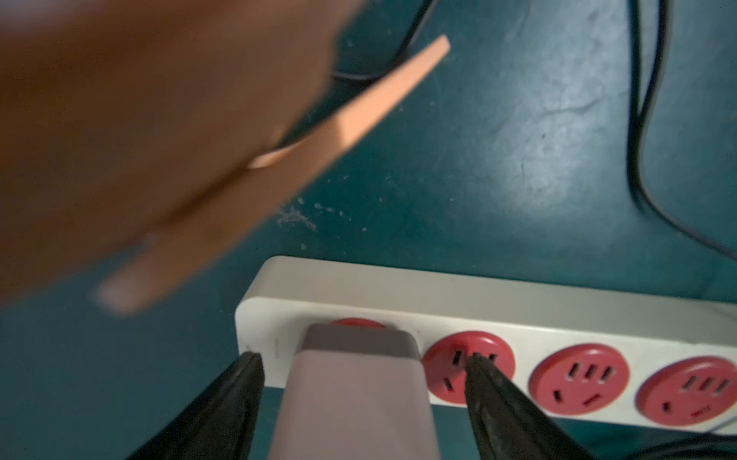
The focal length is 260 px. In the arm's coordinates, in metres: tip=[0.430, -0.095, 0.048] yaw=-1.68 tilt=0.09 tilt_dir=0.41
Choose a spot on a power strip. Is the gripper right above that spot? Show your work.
Power strip: pixel (546, 318)
Spot straight below the gripper: (368, 302)
Offset right in the picture ≈ 0.070 m
Offset up in the picture ≈ 0.013 m, ignoring height (the point only appears below the landing spot because of the viewpoint)
Picture right, in the arm's axes = (cos(yaw), sin(yaw)) = (cos(-1.68), sin(-1.68)) = (-0.109, -0.994)
Picture up, in the arm's axes = (-sin(yaw), cos(yaw)) = (0.994, -0.109)
Move = offset right * picture right + offset up * picture up = 0.070 * (-0.109, -0.994) + 0.013 * (0.994, -0.109) = (0.005, -0.071) m
Goal = tip + move = (0.430, -0.095) + (0.005, -0.071) = (0.435, -0.166) m
Length of the move = sqrt(0.005^2 + (-0.071)^2) = 0.071 m
Lined up (within 0.02 m)? 0.071 >= 0.02, so no
